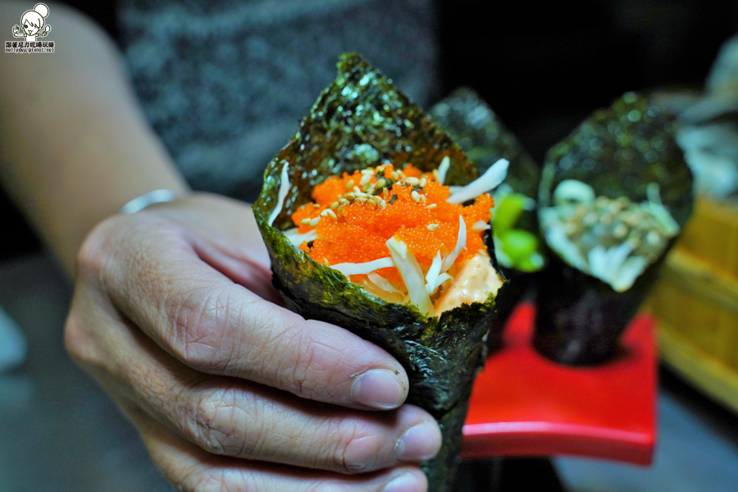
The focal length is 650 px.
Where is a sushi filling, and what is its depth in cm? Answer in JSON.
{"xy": [403, 234], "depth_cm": 16.2}
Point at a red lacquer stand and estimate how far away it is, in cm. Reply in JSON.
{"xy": [565, 401], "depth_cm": 26.4}
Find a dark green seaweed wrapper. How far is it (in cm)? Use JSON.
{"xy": [612, 174], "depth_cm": 31.3}
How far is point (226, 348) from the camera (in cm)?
15.9
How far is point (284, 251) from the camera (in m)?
0.163
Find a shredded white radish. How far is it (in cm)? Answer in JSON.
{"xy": [411, 275], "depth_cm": 16.2}
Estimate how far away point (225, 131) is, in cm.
37.9
